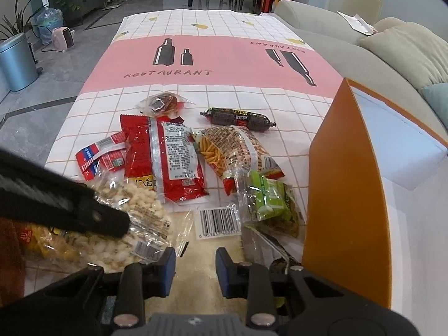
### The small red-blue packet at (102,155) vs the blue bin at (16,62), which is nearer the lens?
The small red-blue packet.

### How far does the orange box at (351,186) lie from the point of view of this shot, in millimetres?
About 144 mm.

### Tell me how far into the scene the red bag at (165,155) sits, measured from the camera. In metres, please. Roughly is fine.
About 0.24 m.

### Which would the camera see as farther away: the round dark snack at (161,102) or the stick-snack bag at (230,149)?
The round dark snack.

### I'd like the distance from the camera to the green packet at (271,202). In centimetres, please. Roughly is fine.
About 20 cm.

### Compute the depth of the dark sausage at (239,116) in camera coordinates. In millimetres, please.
About 291 mm.

